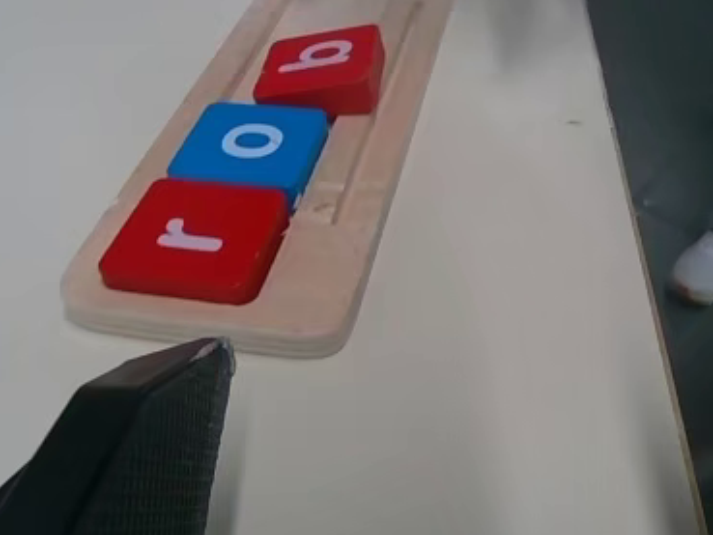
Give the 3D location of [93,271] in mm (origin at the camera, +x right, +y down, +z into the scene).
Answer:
(-51, 1, 155)

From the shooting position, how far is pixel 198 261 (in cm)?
14.7

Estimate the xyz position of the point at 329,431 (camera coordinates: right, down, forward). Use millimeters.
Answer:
(-5, 29, 134)

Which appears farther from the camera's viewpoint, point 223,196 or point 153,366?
point 223,196

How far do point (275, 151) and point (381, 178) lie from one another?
24mm

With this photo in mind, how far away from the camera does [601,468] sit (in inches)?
4.93

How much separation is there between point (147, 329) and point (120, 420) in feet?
0.24

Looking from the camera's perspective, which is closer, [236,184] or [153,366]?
[153,366]

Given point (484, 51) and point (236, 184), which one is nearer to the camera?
point (236, 184)

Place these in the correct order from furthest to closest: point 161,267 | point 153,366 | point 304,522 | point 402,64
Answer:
point 402,64
point 161,267
point 304,522
point 153,366

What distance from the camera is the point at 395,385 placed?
140 mm

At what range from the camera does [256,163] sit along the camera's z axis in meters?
0.17

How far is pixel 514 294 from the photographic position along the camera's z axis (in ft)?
0.51

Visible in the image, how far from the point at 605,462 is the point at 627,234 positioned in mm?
60

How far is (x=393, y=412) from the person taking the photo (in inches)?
5.35

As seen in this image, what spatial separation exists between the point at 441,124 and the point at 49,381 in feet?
0.37

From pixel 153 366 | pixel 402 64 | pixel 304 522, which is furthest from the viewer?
pixel 402 64

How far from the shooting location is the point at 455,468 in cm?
12.7

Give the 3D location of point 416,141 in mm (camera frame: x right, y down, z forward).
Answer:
(15, -32, 195)

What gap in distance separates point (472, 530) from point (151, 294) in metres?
0.07

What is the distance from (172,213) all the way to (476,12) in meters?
0.13

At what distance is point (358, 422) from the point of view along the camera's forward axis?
0.14m

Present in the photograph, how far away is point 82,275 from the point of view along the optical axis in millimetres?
155
